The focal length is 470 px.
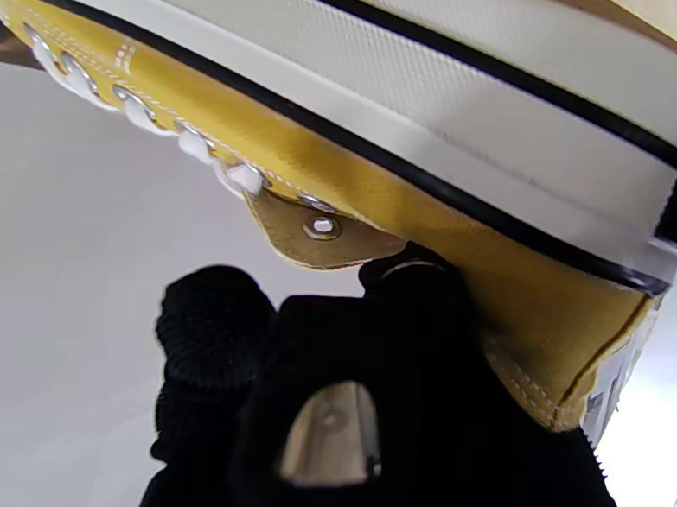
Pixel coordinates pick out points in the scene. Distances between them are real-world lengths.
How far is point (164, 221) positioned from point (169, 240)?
14 millimetres

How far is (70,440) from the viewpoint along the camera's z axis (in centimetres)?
32.7

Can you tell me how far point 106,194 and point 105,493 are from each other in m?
0.210

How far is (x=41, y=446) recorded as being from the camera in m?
0.316

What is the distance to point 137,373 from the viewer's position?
0.345 meters

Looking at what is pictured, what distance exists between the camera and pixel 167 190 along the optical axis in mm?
329

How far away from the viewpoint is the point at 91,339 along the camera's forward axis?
320 mm

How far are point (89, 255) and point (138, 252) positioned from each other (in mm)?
29

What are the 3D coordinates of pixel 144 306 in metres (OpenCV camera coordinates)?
(-0.129, 0.036, 0.338)

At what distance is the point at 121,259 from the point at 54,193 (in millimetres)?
55

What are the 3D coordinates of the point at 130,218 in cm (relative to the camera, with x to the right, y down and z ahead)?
(-13.0, -2.2, 31.8)

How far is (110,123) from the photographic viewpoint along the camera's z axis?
11.70 inches

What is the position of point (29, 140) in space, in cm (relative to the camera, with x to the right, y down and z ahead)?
(-16.3, -6.1, 27.4)

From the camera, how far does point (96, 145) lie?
295 millimetres

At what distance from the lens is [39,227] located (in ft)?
0.937

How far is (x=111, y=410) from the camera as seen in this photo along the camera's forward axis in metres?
0.338
